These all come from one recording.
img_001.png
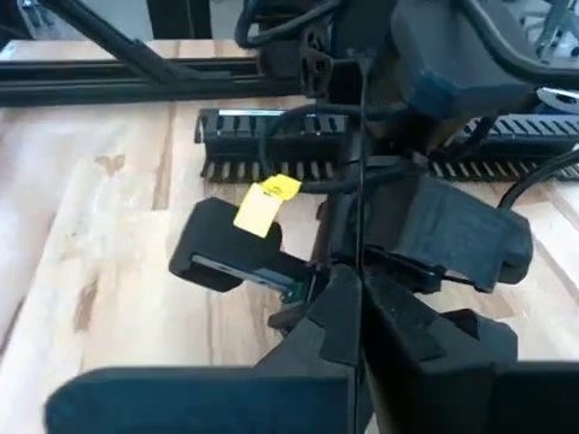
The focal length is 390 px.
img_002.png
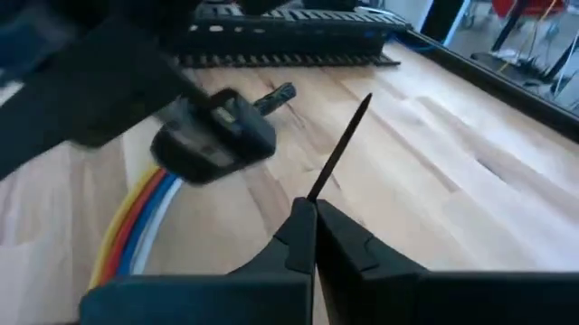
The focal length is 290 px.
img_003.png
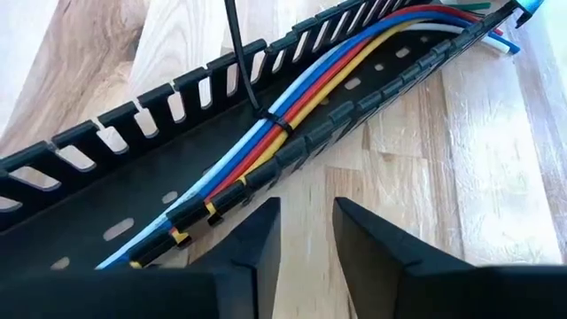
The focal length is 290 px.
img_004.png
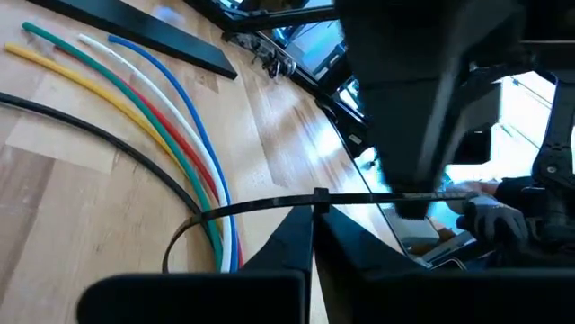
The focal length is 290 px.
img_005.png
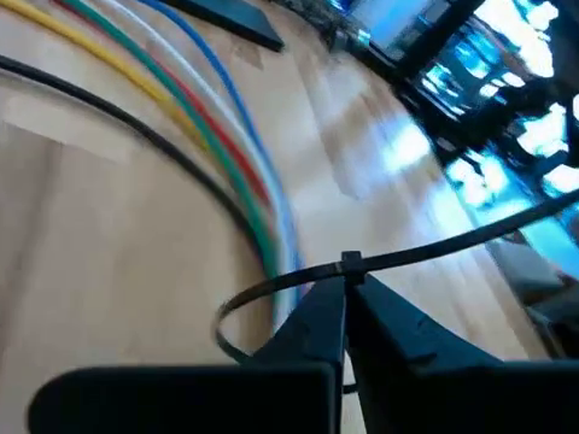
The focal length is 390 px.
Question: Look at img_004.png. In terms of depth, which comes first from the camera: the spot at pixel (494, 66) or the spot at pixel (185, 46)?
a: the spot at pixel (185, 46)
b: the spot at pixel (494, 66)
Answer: b: the spot at pixel (494, 66)

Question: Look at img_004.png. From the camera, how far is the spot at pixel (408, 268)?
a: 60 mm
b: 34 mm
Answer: a: 60 mm

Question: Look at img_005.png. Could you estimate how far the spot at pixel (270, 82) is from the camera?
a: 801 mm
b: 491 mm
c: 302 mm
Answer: c: 302 mm

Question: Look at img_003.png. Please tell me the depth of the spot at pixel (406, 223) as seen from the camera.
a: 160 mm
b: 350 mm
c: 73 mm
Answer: a: 160 mm

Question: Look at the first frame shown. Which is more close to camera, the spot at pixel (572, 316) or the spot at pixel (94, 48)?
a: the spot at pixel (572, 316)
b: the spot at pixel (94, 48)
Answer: a: the spot at pixel (572, 316)

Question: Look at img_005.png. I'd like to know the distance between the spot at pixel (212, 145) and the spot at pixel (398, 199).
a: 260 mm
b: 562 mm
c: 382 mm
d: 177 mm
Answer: d: 177 mm

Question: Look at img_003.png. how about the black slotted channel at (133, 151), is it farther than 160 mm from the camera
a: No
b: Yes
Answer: a: No

